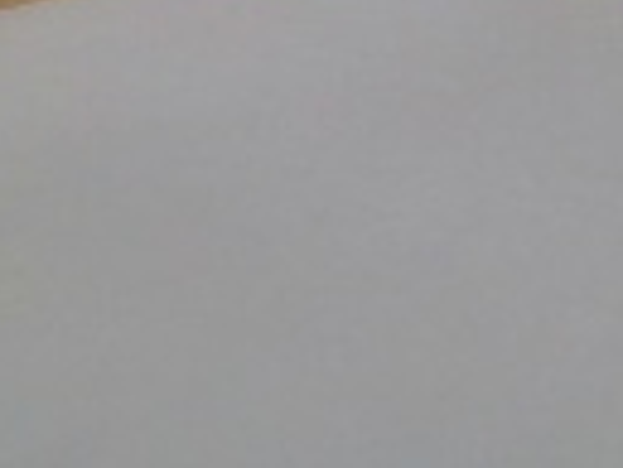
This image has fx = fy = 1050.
### Need depth of the spot at pixel x=297, y=171 from the camera.
In this image, the depth of the spot at pixel x=297, y=171 is roughly 32.3cm.

### At what distance from the camera does the spot at pixel x=185, y=79 appear?
From the lens, the spot at pixel x=185, y=79 is about 37.8cm away.

### If you measured straight from the spot at pixel x=499, y=118 to the spot at pixel x=205, y=219 with a ruler, what would you get?
The spot at pixel x=205, y=219 lies at a distance from the spot at pixel x=499, y=118 of about 11.1cm.

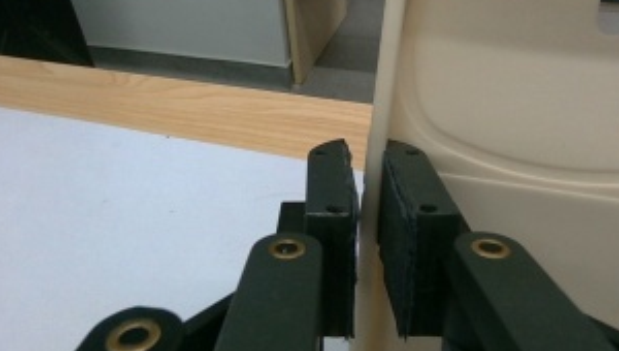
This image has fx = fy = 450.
### Need depth of the spot at pixel x=374, y=166 from the camera.
In this image, the depth of the spot at pixel x=374, y=166 is roughly 10.3cm.

### At what distance from the camera does the spot at pixel x=457, y=112 appear?
From the lens, the spot at pixel x=457, y=112 is about 12.4cm away.

### If you measured straight from the spot at pixel x=615, y=296 to the spot at pixel x=89, y=275 with a ruler, what would you get?
The spot at pixel x=89, y=275 lies at a distance from the spot at pixel x=615, y=296 of about 20.7cm.

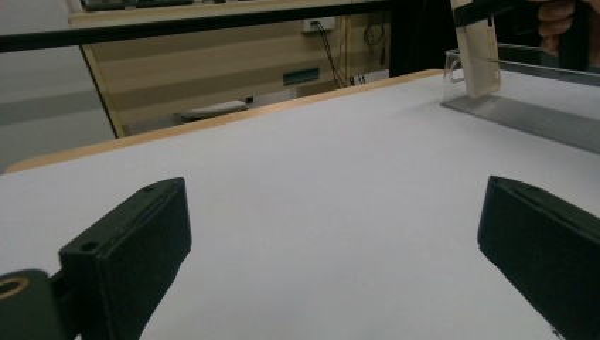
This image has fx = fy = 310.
### Need depth of the spot at pixel x=154, y=84 from the camera.
In this image, the depth of the spot at pixel x=154, y=84 is roughly 130.9cm.

### At what distance from the camera does the spot at pixel x=476, y=98 appear?
From the lens, the spot at pixel x=476, y=98 is about 39.4cm away.

### If you measured straight from the spot at pixel x=146, y=272 to the spot at pixel x=154, y=84 with a ruler, what would you get?
The spot at pixel x=154, y=84 lies at a distance from the spot at pixel x=146, y=272 of about 142.8cm.

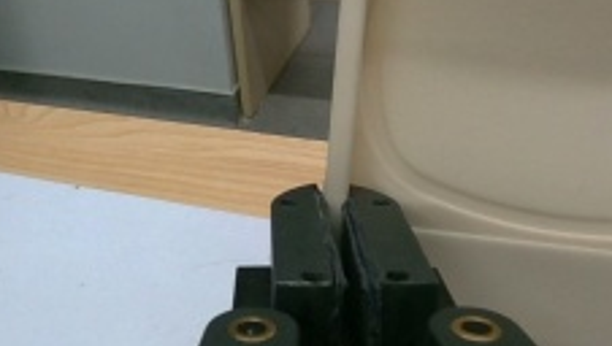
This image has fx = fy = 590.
### Need depth of the spot at pixel x=418, y=63 from the camera.
In this image, the depth of the spot at pixel x=418, y=63 is roughly 13.5cm.

### At what distance from the camera does the spot at pixel x=610, y=252 appear?
From the lens, the spot at pixel x=610, y=252 is about 12.7cm away.

### If you measured straight from the spot at pixel x=204, y=231 to the spot at pixel x=610, y=252 with a ruler, what would you get?
The spot at pixel x=610, y=252 lies at a distance from the spot at pixel x=204, y=231 of about 17.1cm.

